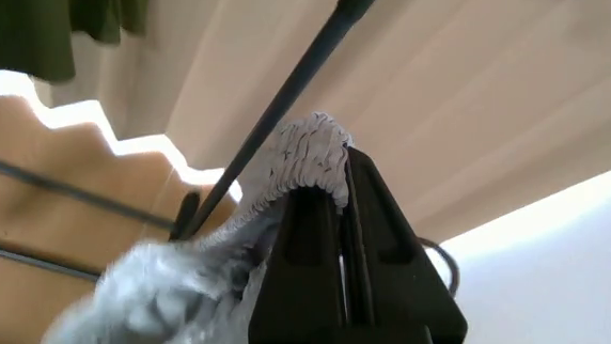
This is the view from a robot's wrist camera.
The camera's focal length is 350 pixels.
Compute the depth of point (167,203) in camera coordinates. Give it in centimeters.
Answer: ~80.7 centimeters
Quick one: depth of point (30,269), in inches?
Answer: ~24.7 inches
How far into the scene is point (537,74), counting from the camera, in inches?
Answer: ~24.5 inches
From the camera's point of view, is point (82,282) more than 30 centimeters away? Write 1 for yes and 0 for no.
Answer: 1
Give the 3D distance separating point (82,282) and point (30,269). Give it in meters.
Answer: ~0.088 meters
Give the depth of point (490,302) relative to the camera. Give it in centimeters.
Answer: ~83.4 centimeters
